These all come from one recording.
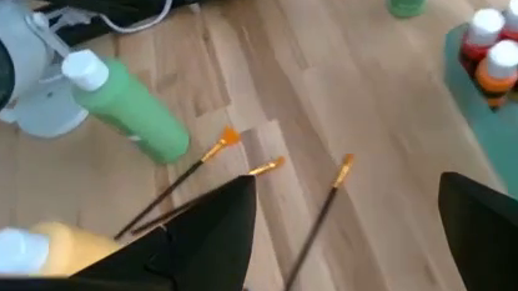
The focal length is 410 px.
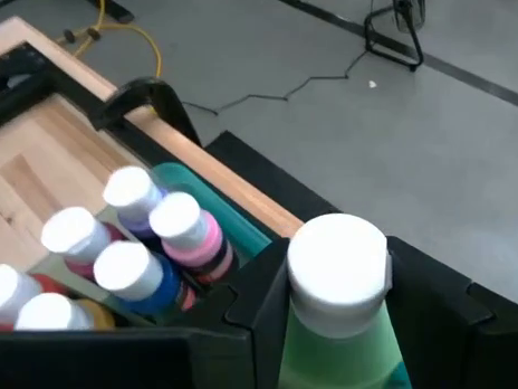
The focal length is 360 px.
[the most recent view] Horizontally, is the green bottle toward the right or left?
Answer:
right
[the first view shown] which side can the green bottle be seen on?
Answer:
left
